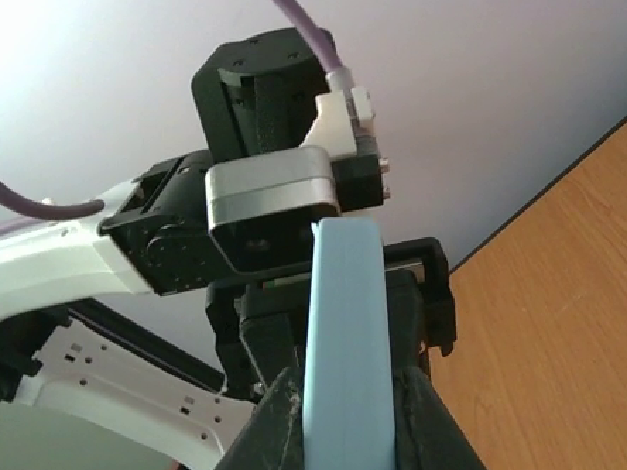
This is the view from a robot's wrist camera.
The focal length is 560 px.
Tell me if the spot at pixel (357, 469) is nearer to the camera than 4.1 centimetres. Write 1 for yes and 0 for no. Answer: 0
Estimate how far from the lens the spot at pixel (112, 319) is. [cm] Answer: 83.9
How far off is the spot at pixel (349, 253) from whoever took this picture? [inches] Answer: 3.8
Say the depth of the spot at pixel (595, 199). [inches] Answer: 21.1
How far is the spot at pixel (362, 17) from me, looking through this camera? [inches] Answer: 23.7
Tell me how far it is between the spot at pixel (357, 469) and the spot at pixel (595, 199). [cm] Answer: 55.2
